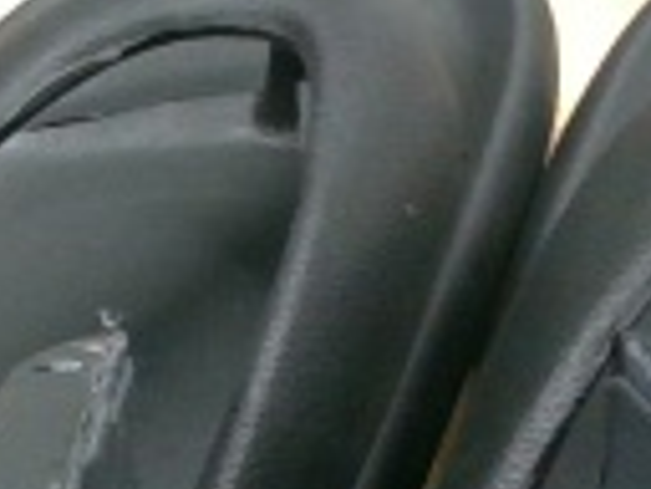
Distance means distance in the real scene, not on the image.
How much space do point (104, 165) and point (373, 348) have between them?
99 millimetres

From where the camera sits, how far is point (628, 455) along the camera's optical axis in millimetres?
96

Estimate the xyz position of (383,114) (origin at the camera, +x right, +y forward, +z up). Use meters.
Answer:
(0.008, 0.150, 0.017)

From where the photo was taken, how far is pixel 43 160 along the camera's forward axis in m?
0.201

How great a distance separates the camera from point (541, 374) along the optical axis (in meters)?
0.104

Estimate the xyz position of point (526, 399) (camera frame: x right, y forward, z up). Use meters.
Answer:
(0.018, 0.102, -0.014)

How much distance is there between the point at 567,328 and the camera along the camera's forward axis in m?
0.108

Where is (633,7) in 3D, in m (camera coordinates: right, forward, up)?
(0.060, 0.224, 0.046)

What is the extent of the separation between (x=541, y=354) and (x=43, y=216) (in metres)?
0.111

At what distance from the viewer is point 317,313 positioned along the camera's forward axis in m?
0.113

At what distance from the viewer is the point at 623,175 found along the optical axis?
12.9 cm

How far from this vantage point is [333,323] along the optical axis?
0.368 ft

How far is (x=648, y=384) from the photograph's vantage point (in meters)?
0.096

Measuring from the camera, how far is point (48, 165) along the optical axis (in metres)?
0.200
